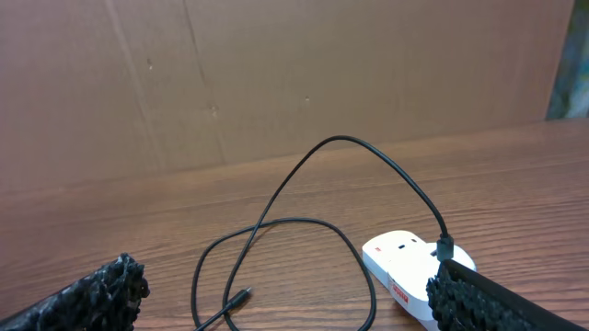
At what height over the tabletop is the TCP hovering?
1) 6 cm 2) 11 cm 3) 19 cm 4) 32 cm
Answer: 3
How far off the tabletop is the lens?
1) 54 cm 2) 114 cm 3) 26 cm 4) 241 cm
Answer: 3
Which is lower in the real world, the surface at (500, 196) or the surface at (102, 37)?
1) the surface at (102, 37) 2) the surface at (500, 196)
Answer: 2
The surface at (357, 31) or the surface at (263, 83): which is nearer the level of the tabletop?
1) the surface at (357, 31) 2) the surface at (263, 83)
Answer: 2
